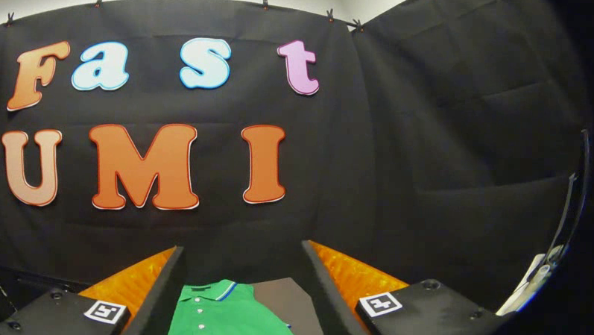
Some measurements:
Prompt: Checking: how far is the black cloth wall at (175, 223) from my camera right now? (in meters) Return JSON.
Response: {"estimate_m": 0.780}

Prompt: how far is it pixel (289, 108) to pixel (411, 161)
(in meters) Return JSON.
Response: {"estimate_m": 0.647}

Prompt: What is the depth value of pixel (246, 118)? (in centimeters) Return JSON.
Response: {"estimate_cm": 92.8}

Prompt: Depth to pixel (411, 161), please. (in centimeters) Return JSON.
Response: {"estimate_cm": 109.8}

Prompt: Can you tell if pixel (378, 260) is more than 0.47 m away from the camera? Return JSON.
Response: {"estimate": true}

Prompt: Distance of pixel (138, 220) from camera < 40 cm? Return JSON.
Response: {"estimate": false}

